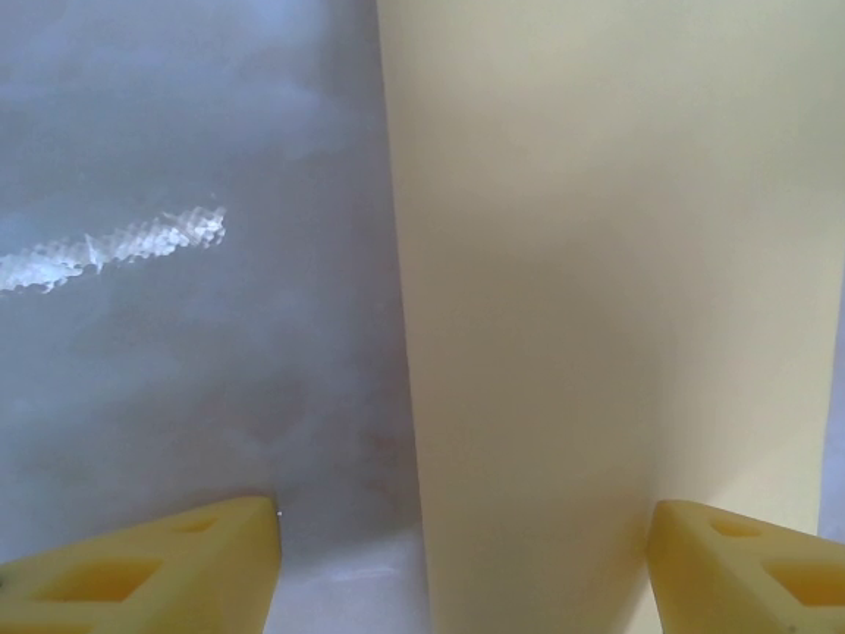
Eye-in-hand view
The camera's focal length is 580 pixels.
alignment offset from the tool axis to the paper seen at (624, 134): right by 2 centimetres, then up by 6 centimetres
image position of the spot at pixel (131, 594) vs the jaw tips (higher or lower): lower
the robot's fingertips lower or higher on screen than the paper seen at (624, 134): lower
